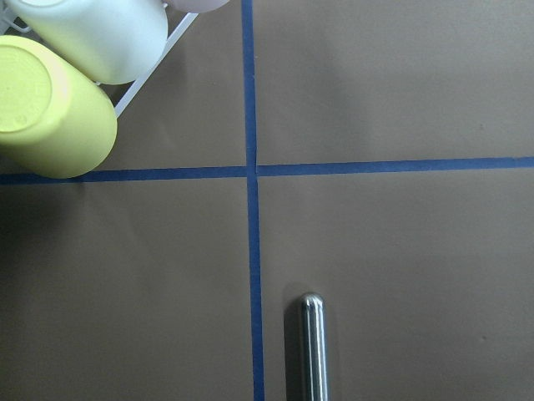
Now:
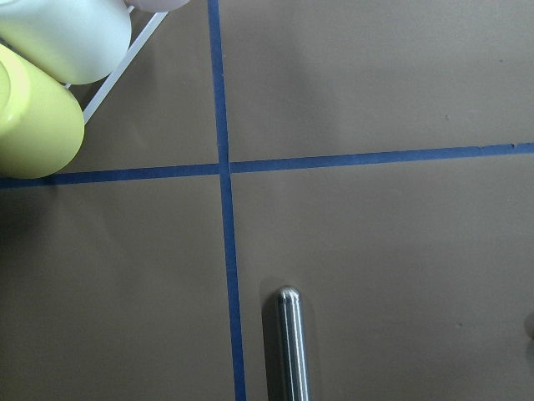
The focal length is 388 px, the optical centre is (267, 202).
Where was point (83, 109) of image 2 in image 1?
[114, 109]
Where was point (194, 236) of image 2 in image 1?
[219, 238]
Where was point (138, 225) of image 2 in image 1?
[164, 225]
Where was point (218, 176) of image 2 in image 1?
[245, 179]
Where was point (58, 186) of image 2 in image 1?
[85, 184]
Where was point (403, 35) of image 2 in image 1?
[440, 41]
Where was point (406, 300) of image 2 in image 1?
[431, 311]
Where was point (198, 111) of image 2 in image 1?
[228, 112]
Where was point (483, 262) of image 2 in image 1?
[512, 276]
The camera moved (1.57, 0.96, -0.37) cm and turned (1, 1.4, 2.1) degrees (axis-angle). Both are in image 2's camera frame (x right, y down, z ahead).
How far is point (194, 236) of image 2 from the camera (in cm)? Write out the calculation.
In image 1: (219, 238)
Lens distortion: small
With the camera's turn undone = (219, 238) rotated by (-1, -1.4, -2.1) degrees = (211, 247)
Disparity in x = 211 − 194 = 17 px
Pixels from centre = 211 − 267 = -56 px
Depth = (focal length × move right − pixels from centre × move ahead) / disparity = (388 × 1.57 − (-56) × (-0.37)) / 17 = (609.16 − 20.72) / 17 = 588.44 / 17 = 34.6 cm
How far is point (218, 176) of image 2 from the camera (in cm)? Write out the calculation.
In image 1: (245, 179)
Lens distortion: small
With the camera's turn undone = (245, 179) rotated by (-1, -1.4, -2.1) degrees = (235, 187)
Disparity in x = 235 − 218 = 17 px
Pixels from centre = 235 − 267 = -32 px
Depth = (focal length × move right − pixels from centre × move ahead) / disparity = (388 × 1.57 − (-32) × (-0.37)) / 17 = (609.16 − 11.84) / 17 = 597.32 / 17 = 35.1 cm
